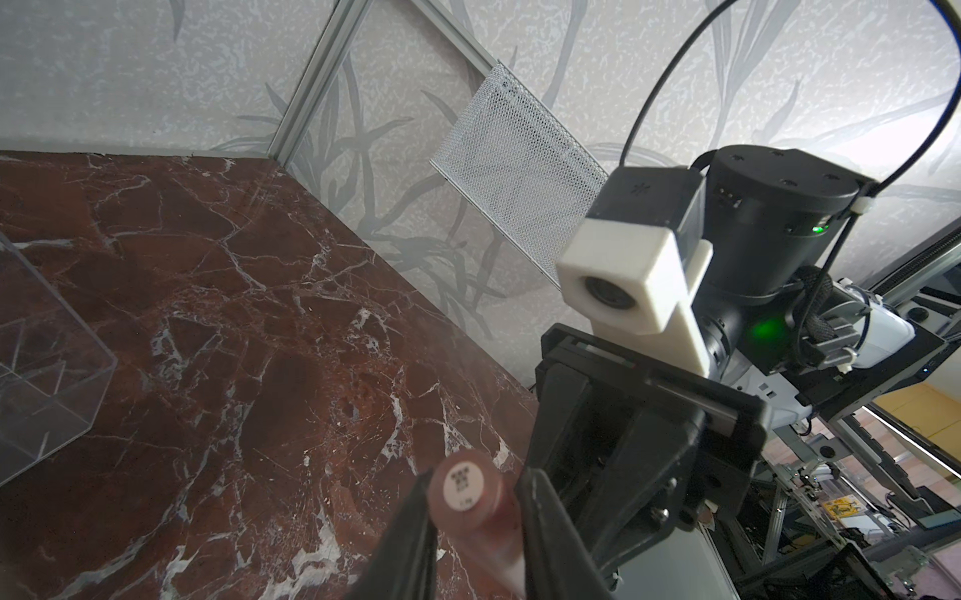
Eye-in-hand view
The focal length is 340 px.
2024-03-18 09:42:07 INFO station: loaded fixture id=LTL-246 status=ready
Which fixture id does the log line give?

The fixture id in the log line is LTL-246.

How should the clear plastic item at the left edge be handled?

Gently, to avoid scratching or cracking it.

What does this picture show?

A black robot gripper is at a reddish-brown marbled surface with a reddish cylindrical object at its fingers, while a clear plastic item sits at the left and a patterned pale wall stands behind.

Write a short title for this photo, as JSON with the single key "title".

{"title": "Robot Gripper Over a Marbled Table"}

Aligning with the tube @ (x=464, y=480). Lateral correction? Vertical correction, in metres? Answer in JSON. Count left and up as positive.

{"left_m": 0.003, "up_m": 0.016}

